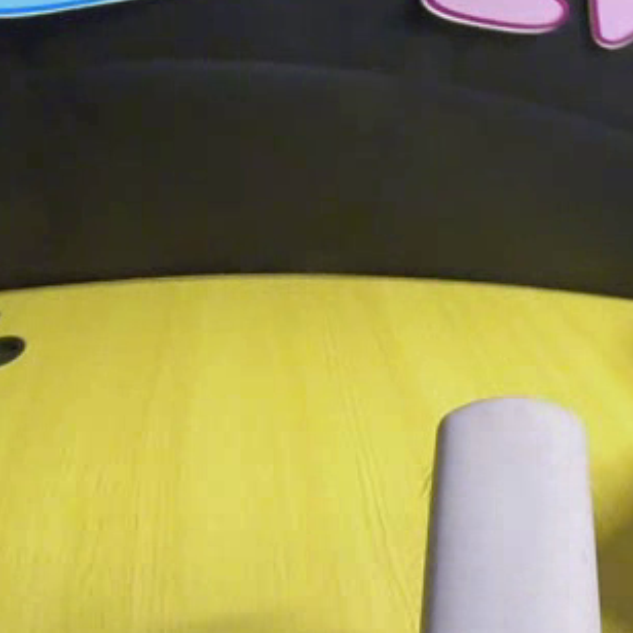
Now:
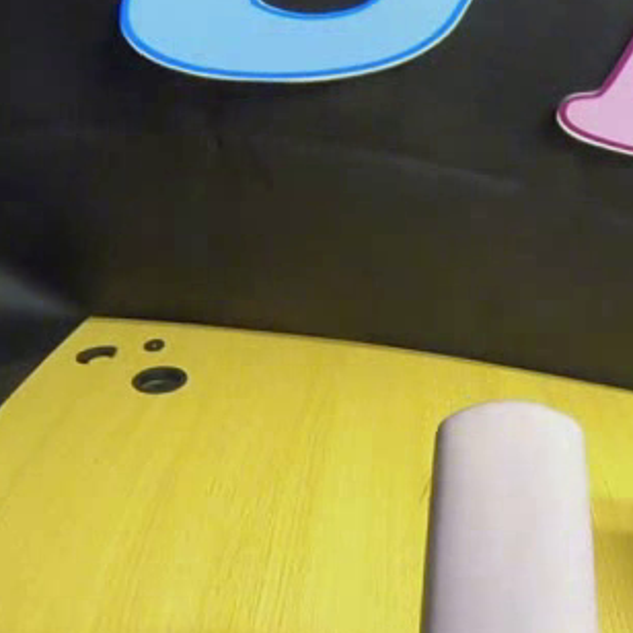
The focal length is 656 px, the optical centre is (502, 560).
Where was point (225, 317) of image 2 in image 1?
[62, 274]
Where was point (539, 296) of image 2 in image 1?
[412, 197]
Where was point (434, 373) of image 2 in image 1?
[305, 296]
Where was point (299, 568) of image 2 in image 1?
[176, 534]
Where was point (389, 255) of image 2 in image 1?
[237, 171]
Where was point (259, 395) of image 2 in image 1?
[107, 351]
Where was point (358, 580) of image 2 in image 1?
[250, 537]
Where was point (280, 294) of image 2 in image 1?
[121, 235]
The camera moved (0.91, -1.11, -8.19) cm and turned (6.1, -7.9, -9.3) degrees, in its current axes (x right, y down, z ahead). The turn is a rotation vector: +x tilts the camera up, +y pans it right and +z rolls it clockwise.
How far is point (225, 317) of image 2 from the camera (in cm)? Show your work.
Match in image 1: (62, 274)
Lens distortion: too large to triangulate
Estimated depth ≈ 61.8 cm
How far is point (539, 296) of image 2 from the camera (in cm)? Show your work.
Match in image 1: (412, 197)
Lens distortion: too large to triangulate
Estimated depth ≈ 62.7 cm
